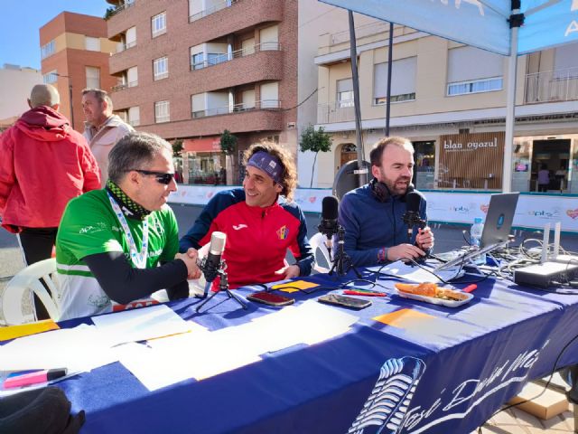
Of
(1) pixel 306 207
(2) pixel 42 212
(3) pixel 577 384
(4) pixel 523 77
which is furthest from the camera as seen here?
(4) pixel 523 77

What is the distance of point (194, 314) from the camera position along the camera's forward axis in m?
1.69

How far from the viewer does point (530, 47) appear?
3.94m

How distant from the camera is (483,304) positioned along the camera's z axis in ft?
6.13

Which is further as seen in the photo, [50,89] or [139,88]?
[139,88]

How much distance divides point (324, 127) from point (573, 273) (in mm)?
20974

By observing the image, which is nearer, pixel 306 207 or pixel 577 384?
pixel 577 384

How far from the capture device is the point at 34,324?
1.54 m

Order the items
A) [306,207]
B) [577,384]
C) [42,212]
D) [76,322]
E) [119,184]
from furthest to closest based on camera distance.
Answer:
1. [306,207]
2. [42,212]
3. [577,384]
4. [119,184]
5. [76,322]

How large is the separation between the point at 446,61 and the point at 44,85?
18.4 metres

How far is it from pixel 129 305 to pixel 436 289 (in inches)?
55.3

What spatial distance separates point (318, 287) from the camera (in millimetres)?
2143

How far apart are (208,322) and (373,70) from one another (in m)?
21.1

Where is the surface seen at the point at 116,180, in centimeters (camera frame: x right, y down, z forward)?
(-81, -17, 195)

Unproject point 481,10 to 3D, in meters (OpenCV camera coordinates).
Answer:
(1.66, -1.78, 3.56)

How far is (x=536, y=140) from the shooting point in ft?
59.2

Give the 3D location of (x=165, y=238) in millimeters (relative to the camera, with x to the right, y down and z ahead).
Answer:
(-709, 122, 2381)

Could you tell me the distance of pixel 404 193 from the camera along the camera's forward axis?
319 centimetres

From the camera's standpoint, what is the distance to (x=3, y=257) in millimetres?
7051

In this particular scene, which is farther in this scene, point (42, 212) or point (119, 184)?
point (42, 212)

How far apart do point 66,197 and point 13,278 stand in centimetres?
121

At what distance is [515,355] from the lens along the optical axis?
172 cm

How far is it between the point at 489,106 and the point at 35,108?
18079 millimetres
